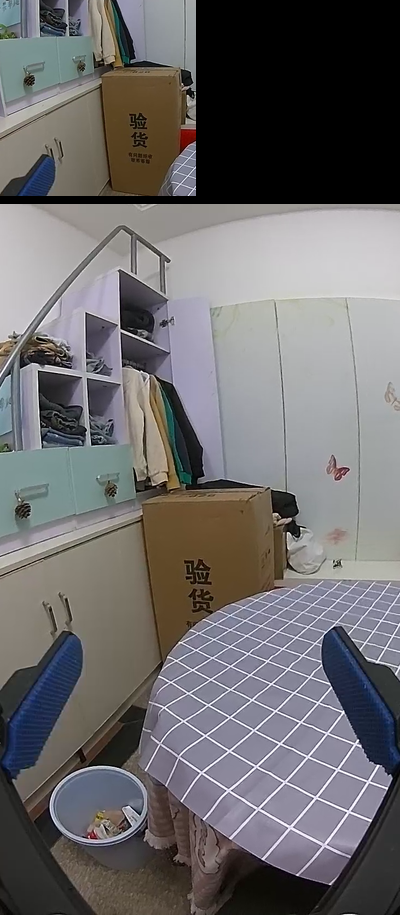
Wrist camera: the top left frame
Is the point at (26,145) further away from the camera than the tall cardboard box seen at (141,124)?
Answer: No
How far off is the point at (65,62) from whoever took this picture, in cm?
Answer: 111.8 cm
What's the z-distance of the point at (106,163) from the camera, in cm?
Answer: 142.5 cm
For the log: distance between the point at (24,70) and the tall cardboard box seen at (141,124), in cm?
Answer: 72.0 cm
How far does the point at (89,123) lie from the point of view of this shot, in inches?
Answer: 47.0 in
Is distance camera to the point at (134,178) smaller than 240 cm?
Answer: Yes
